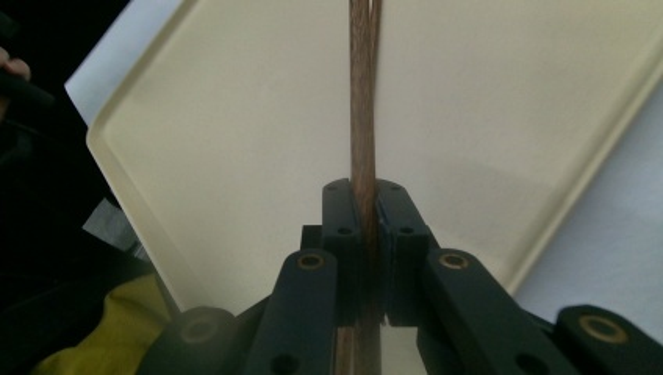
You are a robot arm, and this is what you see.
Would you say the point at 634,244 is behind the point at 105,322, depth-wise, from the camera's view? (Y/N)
N.
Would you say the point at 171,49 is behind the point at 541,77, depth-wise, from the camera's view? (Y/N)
Y.
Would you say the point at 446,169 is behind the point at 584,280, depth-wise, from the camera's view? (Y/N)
Y.
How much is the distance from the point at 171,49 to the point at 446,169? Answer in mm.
313
